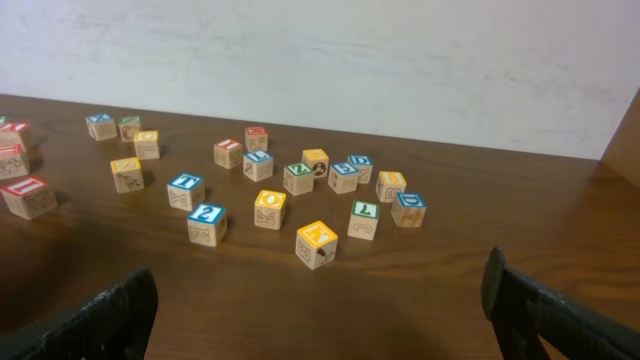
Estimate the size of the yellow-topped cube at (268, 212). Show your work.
Real span ≈ 4.0 cm
Opposite edges: (266, 227), (272, 191)
Span in pixels = √((272 − 266)² + (227 − 191)²) = 36 px
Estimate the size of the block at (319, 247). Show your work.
Real span ≈ 4.4 cm
Opposite edges: (300, 228), (331, 259)
Span in pixels = √((331 − 300)² + (259 − 228)²) = 44 px
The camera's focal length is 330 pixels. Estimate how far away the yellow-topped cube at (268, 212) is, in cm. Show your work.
Distance from the camera = focal length × real span / span in pixels = 330 × 4.0 / 36 = 36.7 cm
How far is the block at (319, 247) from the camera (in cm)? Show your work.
Distance from the camera = focal length × real span / span in pixels = 330 × 4.4 / 44 = 33.0 cm
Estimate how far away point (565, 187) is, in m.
0.51
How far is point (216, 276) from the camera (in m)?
0.30
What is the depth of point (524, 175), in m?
0.53
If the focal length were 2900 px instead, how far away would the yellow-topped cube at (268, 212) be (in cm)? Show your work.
Distance from the camera = focal length × real span / span in pixels = 2900 × 4.0 / 36 = 322.2 cm
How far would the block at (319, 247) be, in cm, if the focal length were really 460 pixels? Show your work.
Distance from the camera = focal length × real span / span in pixels = 460 × 4.4 / 44 = 46.0 cm
